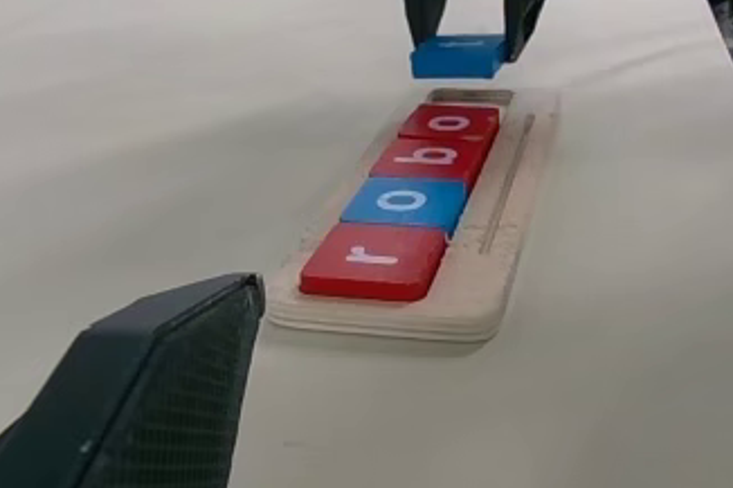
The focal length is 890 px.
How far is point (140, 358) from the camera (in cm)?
7.1
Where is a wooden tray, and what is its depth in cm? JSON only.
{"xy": [462, 311], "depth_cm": 20.5}
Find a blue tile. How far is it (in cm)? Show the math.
Position in the image: (412, 203)
Opposite edges: (356, 196), (461, 207)
Span in the image = sqrt((461 - 356)**2 + (207 - 196)**2) = 106 px
Actual span ~ 3.0 cm
Distance from the camera = focal length * actual span / span in the image = 890 * 3.0 / 106 = 25.2 cm
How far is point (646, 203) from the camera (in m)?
0.269
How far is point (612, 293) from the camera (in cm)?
22.4
